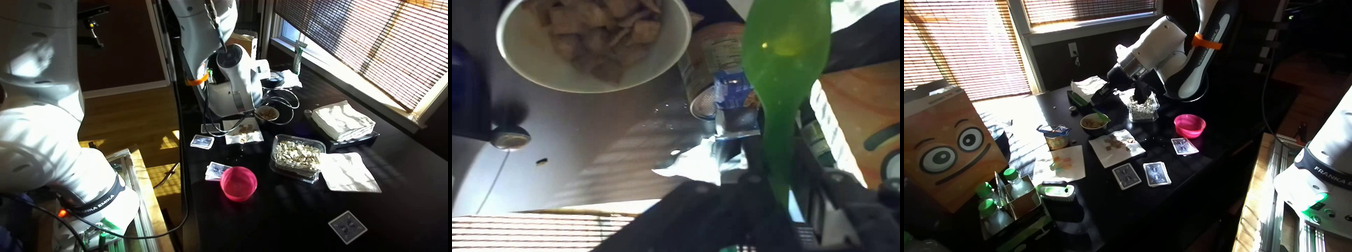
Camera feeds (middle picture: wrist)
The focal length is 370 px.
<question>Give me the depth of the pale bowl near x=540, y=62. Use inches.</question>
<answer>10.0 inches</answer>
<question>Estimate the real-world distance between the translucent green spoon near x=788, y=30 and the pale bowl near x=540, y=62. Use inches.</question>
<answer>7.0 inches</answer>
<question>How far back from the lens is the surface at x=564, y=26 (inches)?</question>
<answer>9.9 inches</answer>
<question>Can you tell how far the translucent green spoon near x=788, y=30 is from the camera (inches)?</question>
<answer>5.2 inches</answer>
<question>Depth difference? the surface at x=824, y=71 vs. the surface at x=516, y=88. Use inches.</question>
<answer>3.8 inches</answer>
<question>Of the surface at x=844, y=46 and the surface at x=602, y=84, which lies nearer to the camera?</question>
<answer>The surface at x=602, y=84</answer>
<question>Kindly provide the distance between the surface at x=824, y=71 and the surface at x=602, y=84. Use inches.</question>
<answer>12.1 inches</answer>
